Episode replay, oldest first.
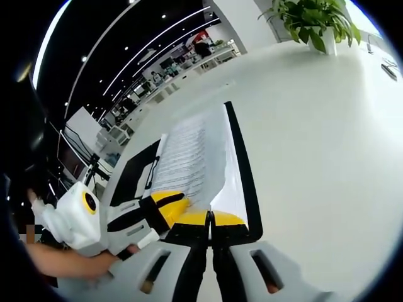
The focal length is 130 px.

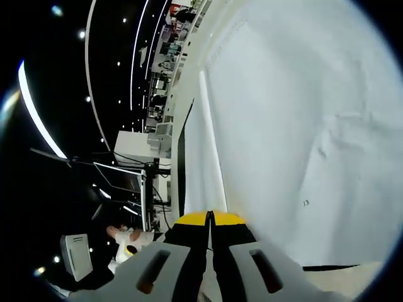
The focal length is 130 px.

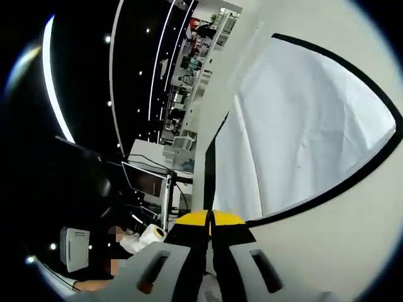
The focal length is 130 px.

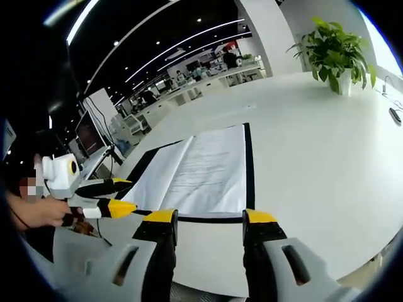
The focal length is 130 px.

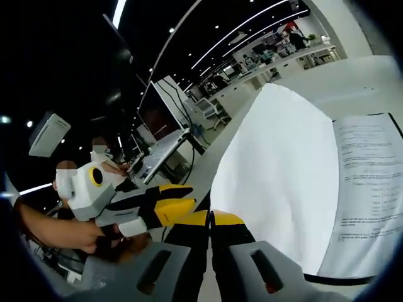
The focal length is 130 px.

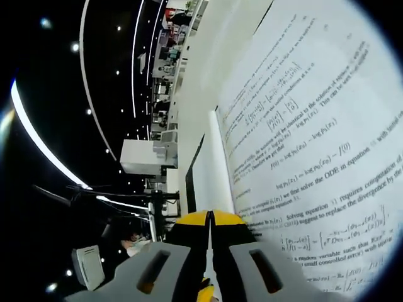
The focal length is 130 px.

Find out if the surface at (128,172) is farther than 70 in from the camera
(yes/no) Yes
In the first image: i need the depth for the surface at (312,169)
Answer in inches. 4.7 in
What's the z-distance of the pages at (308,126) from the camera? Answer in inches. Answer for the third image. 4.3 in
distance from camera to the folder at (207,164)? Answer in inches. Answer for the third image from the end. 12.7 in
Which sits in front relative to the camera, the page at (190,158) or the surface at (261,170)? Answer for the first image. The surface at (261,170)
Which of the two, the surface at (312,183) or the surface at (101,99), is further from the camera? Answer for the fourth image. The surface at (101,99)
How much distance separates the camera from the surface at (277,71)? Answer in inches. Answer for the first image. 12.6 in
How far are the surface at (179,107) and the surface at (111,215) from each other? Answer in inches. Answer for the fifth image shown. 170.6 in
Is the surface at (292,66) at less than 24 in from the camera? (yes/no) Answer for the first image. Yes
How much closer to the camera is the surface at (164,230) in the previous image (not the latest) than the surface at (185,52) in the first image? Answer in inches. 136.5 in
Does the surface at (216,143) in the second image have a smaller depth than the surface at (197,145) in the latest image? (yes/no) Yes
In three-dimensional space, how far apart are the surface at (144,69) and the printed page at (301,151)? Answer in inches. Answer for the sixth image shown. 250.0 in
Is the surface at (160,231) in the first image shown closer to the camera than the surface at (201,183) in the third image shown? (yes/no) Yes
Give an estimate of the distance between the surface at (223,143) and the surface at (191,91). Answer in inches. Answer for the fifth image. 205.4 in
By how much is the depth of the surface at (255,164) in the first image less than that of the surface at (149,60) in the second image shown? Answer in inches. 158.9 in
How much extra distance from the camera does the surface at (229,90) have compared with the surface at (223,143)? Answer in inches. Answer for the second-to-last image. 74.2 in
